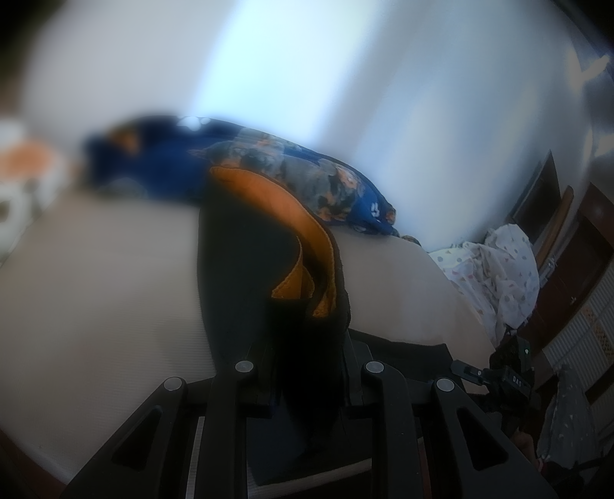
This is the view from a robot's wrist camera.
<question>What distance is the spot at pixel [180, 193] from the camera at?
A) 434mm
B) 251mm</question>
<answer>A) 434mm</answer>
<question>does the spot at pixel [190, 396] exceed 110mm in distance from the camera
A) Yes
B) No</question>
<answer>B) No</answer>
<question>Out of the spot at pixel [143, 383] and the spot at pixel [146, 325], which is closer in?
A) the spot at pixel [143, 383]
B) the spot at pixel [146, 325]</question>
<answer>A) the spot at pixel [143, 383]</answer>
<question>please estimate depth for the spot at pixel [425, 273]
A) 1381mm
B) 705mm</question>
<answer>B) 705mm</answer>
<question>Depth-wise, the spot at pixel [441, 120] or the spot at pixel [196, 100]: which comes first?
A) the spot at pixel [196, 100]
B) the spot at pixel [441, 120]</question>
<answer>A) the spot at pixel [196, 100]</answer>
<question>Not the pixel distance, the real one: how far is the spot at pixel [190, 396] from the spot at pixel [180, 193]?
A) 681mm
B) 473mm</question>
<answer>B) 473mm</answer>
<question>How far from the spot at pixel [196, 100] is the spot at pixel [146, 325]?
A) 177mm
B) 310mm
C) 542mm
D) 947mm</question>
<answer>C) 542mm</answer>
